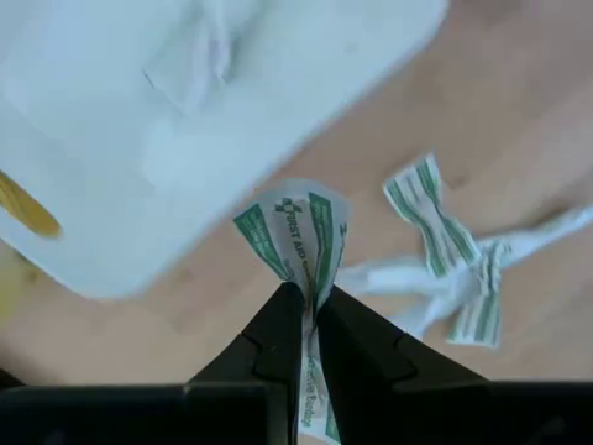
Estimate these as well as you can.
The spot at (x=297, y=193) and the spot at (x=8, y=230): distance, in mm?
~125 mm.

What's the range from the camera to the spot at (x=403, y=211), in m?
~0.254 m.

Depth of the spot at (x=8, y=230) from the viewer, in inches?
~5.9 in.

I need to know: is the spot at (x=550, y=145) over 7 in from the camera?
Yes.

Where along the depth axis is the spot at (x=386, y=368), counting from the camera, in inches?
~2.5 in.

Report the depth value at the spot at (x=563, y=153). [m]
~0.252 m.

